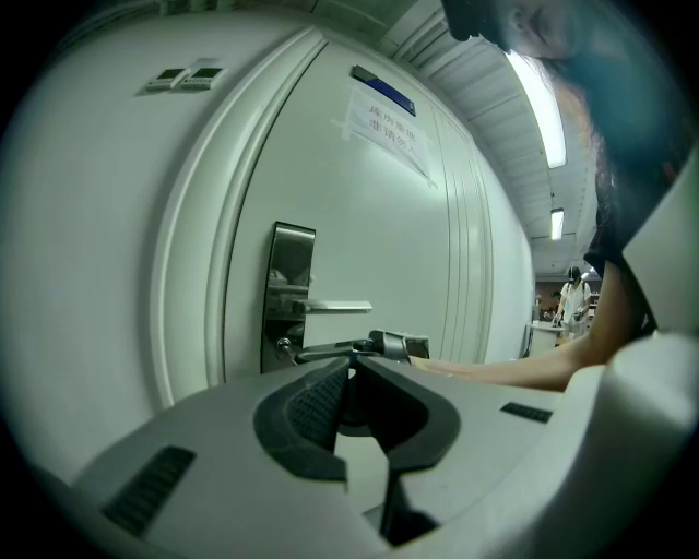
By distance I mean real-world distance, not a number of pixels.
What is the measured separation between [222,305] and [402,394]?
0.791 ft

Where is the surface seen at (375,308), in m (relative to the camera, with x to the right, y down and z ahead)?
(0.048, 0.060, 0.321)

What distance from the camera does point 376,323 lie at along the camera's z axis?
0.322 meters

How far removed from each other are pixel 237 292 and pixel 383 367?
21.6 centimetres

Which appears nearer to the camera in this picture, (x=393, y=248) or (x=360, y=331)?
(x=360, y=331)

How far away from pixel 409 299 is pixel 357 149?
14.06 inches

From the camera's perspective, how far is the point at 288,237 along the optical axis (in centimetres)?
23.7

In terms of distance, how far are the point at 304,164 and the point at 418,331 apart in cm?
44.0

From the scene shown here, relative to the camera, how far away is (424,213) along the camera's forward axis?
1.314 feet

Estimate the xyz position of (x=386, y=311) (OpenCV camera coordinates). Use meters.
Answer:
(0.073, 0.070, 0.334)

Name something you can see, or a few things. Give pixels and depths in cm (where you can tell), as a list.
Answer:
- lock plate [289,277]: 23.8 cm
- paper notice [382,118]

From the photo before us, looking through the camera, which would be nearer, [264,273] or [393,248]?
[264,273]

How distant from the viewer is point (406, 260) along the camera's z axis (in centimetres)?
36.4

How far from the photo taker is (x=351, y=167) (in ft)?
0.971

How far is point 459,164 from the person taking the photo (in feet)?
1.775

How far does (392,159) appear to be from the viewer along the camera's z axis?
0.352m

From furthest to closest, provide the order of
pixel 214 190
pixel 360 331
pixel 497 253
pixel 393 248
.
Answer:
pixel 497 253, pixel 393 248, pixel 360 331, pixel 214 190

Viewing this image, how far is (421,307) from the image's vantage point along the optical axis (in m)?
0.388
